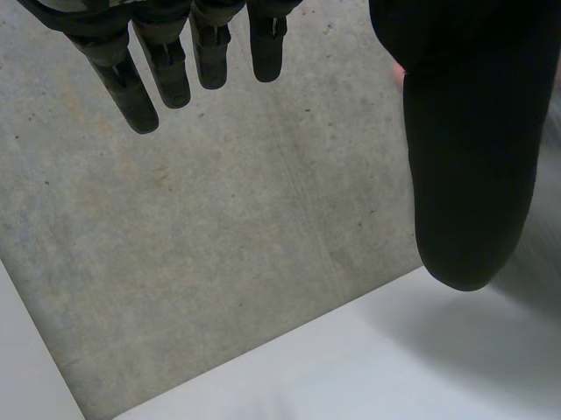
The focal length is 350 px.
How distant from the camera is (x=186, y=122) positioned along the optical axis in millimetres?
675

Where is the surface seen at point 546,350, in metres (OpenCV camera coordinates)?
(0.351, 0.183, 0.451)

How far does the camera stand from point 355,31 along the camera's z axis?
0.74 meters

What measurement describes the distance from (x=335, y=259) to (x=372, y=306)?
12.6 centimetres

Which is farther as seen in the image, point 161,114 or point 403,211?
point 403,211

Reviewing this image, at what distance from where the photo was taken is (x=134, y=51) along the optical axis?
640 mm

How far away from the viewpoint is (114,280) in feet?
2.19

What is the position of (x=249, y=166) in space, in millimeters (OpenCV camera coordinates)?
(-66, -95, 708)

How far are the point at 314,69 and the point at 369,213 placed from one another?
0.34 m

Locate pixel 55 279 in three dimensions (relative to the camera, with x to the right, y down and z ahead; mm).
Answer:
(-427, 127, 646)

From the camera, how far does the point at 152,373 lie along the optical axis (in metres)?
0.69

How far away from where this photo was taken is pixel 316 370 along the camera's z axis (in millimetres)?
582

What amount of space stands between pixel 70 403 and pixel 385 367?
57.6 cm

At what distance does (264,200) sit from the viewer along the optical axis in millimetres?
719

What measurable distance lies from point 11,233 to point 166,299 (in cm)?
30.4

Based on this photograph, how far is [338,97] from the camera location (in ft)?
2.42

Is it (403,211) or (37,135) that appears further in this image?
(403,211)

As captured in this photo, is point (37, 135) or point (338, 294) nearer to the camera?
point (37, 135)

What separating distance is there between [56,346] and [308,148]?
633mm

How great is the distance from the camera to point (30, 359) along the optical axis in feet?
1.92

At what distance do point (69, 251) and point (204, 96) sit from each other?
0.40 meters
